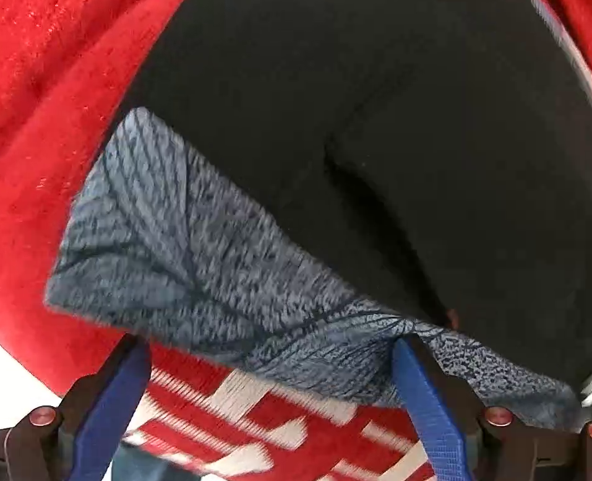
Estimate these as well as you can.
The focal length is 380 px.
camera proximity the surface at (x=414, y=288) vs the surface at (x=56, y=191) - The surface at (x=56, y=191)
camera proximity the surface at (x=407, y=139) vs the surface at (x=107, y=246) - The surface at (x=107, y=246)
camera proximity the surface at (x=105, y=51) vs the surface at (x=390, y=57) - The surface at (x=105, y=51)
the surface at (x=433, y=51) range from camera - 132 mm
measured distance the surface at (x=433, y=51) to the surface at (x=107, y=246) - 136 mm
